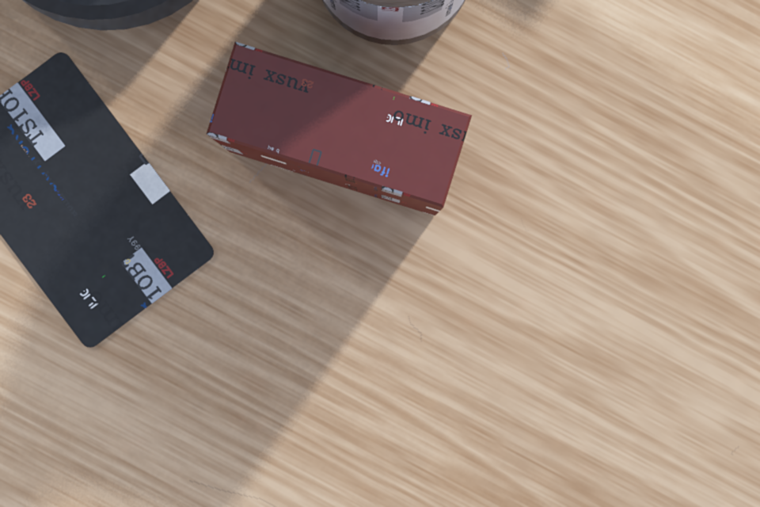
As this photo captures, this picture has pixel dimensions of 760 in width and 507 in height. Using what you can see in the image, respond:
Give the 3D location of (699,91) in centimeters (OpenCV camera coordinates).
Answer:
(10.7, -5.4, 63.2)

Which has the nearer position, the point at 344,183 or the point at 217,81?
the point at 344,183

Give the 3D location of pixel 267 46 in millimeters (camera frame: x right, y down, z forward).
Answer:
(-38, -69, 632)

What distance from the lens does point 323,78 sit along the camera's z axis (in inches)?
21.45

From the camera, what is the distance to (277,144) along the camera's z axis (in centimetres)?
54.5

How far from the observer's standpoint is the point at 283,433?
631 millimetres

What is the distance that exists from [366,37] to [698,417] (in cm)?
16.8

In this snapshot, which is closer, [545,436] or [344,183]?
[344,183]

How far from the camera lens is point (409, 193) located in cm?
54.5

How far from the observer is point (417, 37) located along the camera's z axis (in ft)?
2.040

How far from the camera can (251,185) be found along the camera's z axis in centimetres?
63.2

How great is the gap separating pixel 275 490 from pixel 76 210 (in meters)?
0.115

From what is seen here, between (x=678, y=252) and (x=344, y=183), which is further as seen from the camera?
(x=678, y=252)

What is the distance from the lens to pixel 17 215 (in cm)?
63.1

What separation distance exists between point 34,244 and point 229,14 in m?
0.101

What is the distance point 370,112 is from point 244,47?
0.041m

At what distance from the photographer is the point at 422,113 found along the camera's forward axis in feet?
1.788
